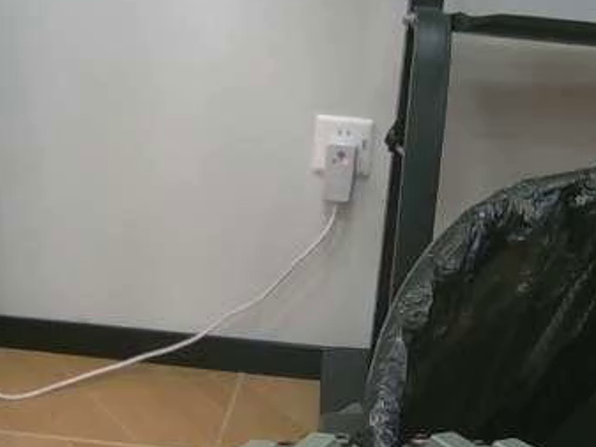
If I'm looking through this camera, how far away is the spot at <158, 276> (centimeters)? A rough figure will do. In camera coordinates, the spot at <158, 276> has a depth of 115 centimeters.
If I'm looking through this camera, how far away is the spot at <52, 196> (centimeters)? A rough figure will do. In camera coordinates, the spot at <52, 196> has a depth of 113 centimeters.
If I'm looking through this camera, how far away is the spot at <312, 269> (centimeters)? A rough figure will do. In camera coordinates, the spot at <312, 269> has a depth of 112 centimeters.
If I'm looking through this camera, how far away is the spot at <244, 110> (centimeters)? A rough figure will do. In camera coordinates, the spot at <244, 110> has a depth of 106 centimeters.
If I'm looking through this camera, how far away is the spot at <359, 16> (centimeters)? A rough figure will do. In camera coordinates, the spot at <359, 16> has a depth of 101 centimeters.
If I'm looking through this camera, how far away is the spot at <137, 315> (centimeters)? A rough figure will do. In camera coordinates, the spot at <137, 315> has a depth of 117 centimeters.
